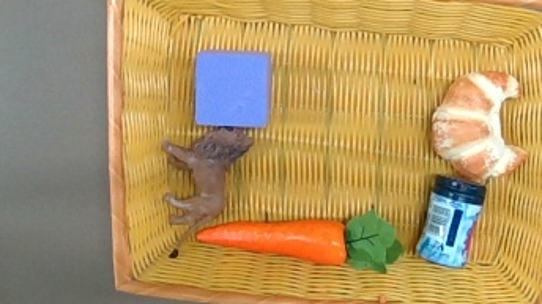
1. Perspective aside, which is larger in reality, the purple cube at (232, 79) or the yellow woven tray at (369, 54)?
The yellow woven tray.
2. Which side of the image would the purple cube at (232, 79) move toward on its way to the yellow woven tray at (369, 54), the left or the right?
Right.
